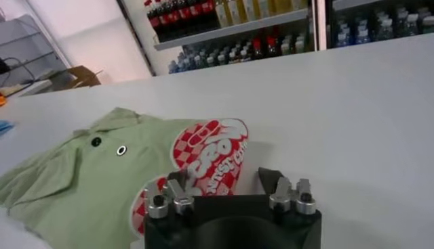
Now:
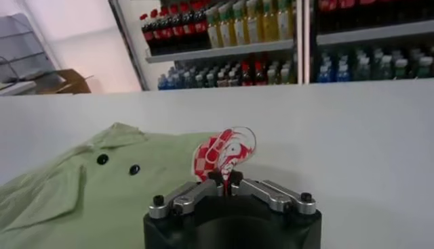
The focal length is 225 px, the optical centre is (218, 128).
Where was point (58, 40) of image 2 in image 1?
[66, 37]
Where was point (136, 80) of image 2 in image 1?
[146, 69]
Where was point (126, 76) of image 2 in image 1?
[135, 67]
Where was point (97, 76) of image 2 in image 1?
[107, 70]
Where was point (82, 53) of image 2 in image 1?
[90, 48]
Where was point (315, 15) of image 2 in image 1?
out of view
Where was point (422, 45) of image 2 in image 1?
out of view
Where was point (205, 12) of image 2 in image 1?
out of view
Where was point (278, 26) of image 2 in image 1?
out of view
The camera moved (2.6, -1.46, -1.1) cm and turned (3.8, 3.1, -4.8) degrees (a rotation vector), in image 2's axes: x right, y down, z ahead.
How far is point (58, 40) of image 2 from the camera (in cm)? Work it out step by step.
Match in image 1: (66, 37)
Lens distortion: small
Without the rotation = (66, 37) rotated by (-3.8, -3.1, 4.8) degrees = (60, 38)
Shift in x = 60 - 58 = 2 px, too small to triangulate
Estimated depth ≈ 245.3 cm
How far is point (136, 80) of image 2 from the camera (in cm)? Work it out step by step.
Match in image 1: (146, 69)
Lens distortion: small
Without the rotation = (146, 69) rotated by (-3.8, -3.1, 4.8) degrees = (138, 77)
Shift in y = 77 - 80 = -3 px, too small to triangulate
Estimated depth ≈ 238.2 cm
